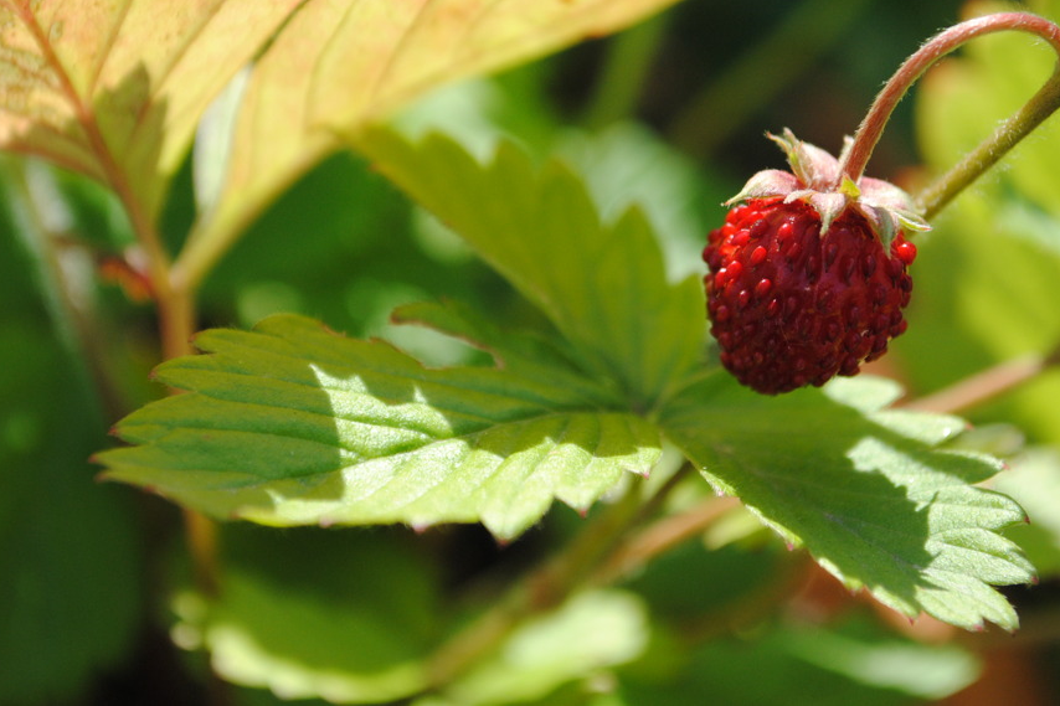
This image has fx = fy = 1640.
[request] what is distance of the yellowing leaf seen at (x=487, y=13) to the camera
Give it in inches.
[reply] 3.9 inches.
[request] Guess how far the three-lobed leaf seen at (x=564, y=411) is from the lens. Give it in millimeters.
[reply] 100 millimeters.
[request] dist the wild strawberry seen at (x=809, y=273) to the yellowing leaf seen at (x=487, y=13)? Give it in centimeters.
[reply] 2.5 centimeters.
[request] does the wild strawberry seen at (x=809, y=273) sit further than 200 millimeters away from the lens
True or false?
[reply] False.
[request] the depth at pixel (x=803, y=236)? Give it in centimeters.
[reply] 9.5 centimeters.
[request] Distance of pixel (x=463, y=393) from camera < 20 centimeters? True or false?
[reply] True.
